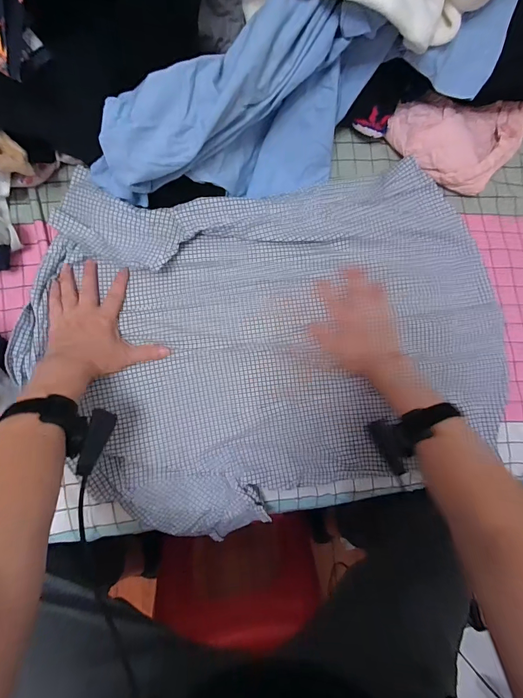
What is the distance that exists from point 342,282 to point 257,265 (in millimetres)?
137

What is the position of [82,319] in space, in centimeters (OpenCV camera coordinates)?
(-25.0, -4.2, 48.5)

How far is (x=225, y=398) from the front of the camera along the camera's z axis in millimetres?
523

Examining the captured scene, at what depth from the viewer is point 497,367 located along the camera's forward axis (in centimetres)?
53.2

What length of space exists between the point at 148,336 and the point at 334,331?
11.18 inches

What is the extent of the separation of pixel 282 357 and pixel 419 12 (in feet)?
1.472

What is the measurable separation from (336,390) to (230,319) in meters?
0.195

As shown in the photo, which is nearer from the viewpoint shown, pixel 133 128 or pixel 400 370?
pixel 133 128

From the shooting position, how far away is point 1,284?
1.666ft

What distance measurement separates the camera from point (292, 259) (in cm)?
53.9

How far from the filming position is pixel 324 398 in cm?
52.2

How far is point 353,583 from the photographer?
64.7cm

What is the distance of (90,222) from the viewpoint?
0.501m

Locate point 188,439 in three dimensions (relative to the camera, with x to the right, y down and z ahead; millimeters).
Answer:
(-105, 131, 508)

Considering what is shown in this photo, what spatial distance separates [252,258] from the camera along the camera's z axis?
21.03 inches

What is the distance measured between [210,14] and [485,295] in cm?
55.4

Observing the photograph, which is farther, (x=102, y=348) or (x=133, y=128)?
(x=102, y=348)

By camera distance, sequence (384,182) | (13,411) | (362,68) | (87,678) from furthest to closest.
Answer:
(384,182) → (362,68) → (87,678) → (13,411)

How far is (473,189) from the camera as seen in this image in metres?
0.553

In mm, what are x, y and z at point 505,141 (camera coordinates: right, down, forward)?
(405, -345, 551)

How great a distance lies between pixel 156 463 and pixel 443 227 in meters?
0.571

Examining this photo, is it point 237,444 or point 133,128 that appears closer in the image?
point 133,128

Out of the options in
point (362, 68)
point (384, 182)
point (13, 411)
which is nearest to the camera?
point (13, 411)
